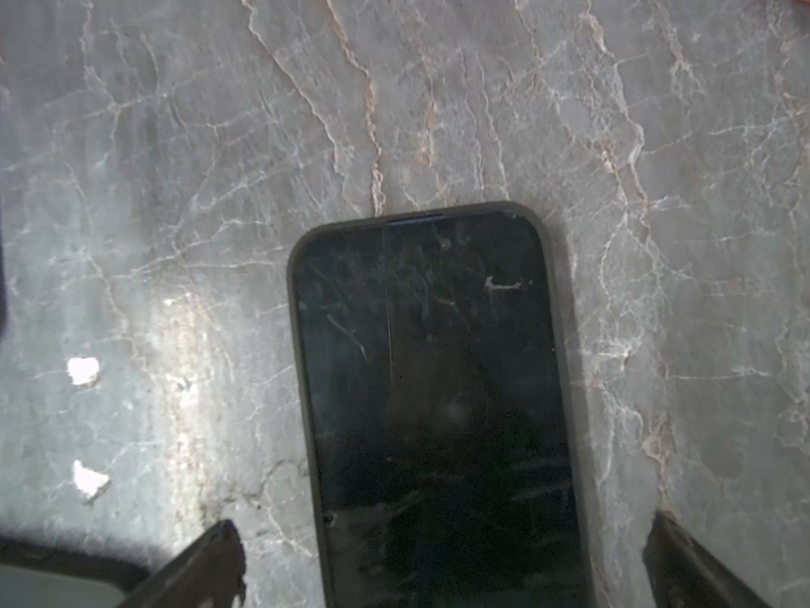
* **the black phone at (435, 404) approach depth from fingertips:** 0.03 m.
